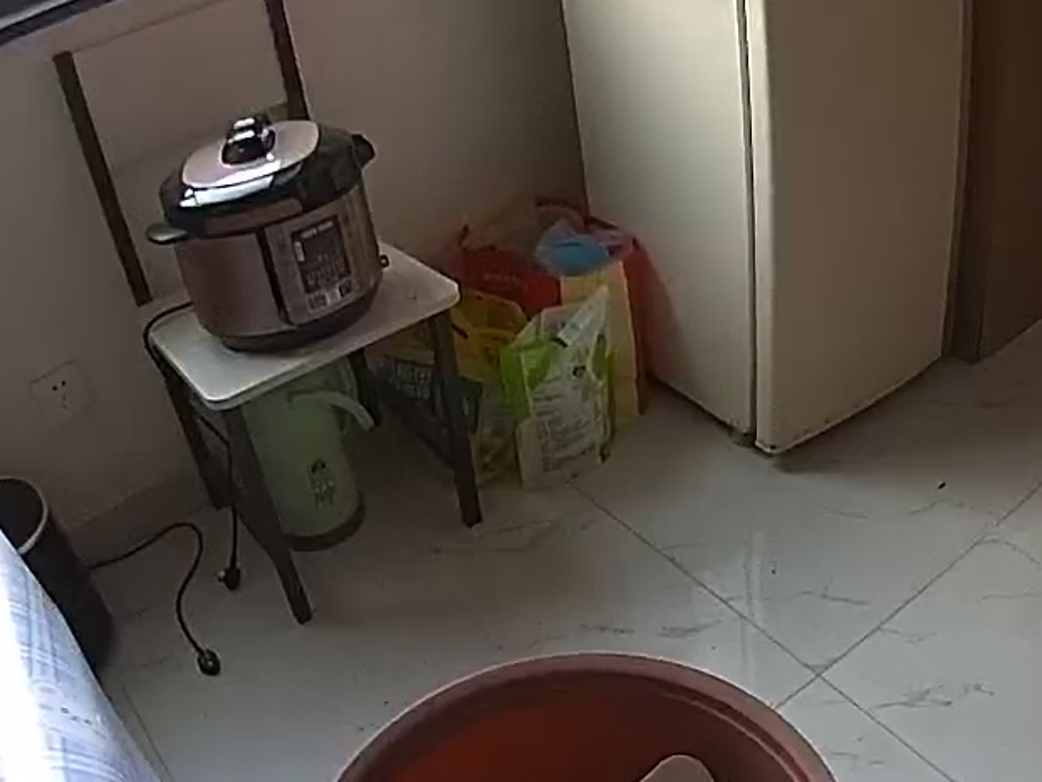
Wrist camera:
Hey, can you tell me if the pressure cooker at (281, 239) is wider than 0.2 meters? Write 1 for yes and 0 for no.
Answer: 1
Would the pressure cooker at (281, 239) need to be nudged right or left to be horizontally centred in the image?
Answer: Right.
